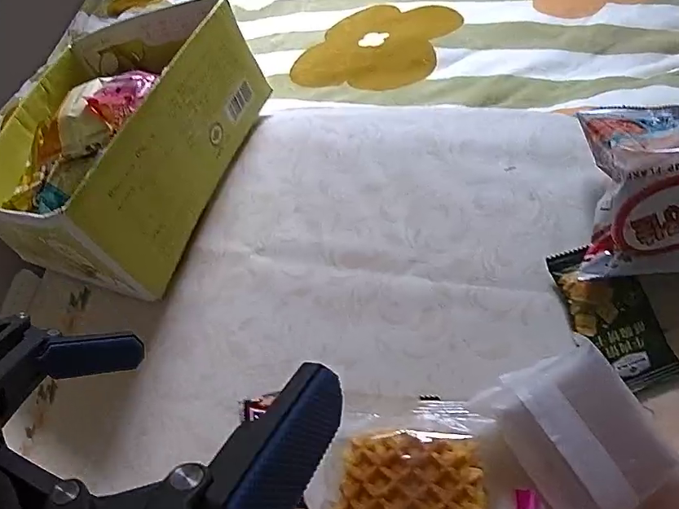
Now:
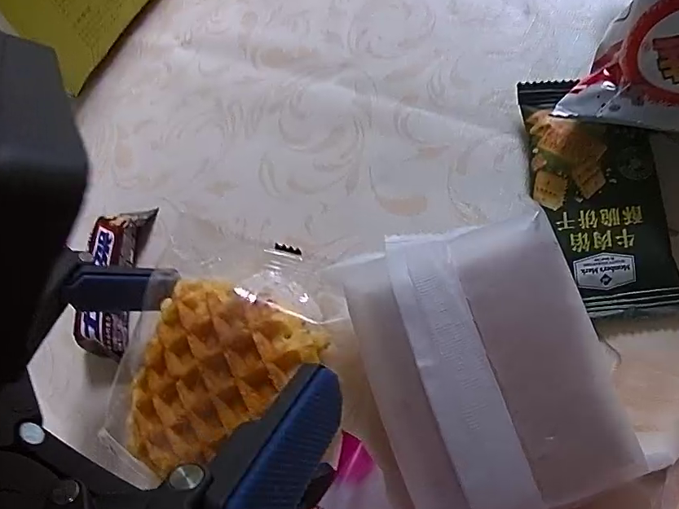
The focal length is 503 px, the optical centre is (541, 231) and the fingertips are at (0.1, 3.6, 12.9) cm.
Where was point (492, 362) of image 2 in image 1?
[591, 429]
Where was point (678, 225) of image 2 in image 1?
[667, 325]
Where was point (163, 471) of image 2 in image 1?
out of view
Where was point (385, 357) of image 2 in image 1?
[528, 442]
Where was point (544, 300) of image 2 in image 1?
[608, 389]
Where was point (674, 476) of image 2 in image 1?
out of view
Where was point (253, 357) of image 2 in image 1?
[433, 468]
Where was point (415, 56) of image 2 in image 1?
[464, 247]
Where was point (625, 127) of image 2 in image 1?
[623, 276]
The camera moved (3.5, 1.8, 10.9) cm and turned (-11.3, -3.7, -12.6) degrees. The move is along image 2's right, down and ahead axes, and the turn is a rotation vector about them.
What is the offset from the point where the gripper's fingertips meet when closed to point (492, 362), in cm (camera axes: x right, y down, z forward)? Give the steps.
Match in image 1: (591, 429)
Lens distortion: small
Without the rotation = (591, 429) rotated by (11.3, 3.7, 12.6) degrees = (588, 332)
Parallax in x = 588 - 492 = 96 px
Pixels from centre = 588 - 541 = 47 px
Depth = (focal length * move right - pixels from centre * move ahead) / parallax = (503 * 3.5 - 47 * 10.9) / 96 = (1760.5 - 512.3) / 96 = 1248.2 / 96 = 13.0 cm
Right of the camera = (x - centre x) * depth / focal length = (492 - 541) * 13.0 / 503 = -1.3 cm
Down from the camera = (y - centre y) * depth / focal length = (362 - 231) * 13.0 / 503 = 3.4 cm
From the fingertips = (right, down, depth) - fingertips = (-1.3, 3.4, 13.0) - (0.1, 3.6, 12.9) = (-1.4, -0.2, 0.1) cm
Between the fingers? yes
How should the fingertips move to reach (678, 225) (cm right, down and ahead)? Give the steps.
Match in image 1: (667, 325)
Lens distortion: too large to triangulate
Depth ≈ 17.4 cm
Right of the camera ≈ 4.9 cm
Down from the camera ≈ -0.2 cm
From the fingertips = (right, down, depth) - fingertips = (4.9, -0.2, 17.4) - (0.1, 3.6, 12.9) = (4.8, -3.8, 4.5) cm
Between the fingers? no
